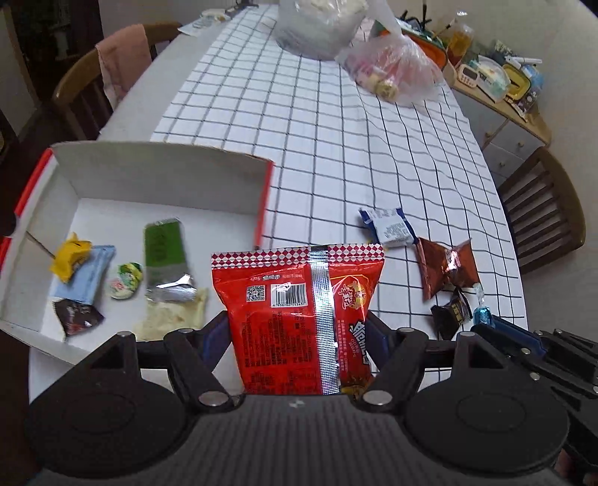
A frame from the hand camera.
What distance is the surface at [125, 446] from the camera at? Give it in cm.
3.8cm
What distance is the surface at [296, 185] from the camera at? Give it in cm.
38.2cm
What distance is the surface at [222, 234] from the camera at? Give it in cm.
32.9cm
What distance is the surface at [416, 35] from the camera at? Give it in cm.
45.8cm
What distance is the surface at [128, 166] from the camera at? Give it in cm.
26.5cm
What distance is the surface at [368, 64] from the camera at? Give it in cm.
49.1cm
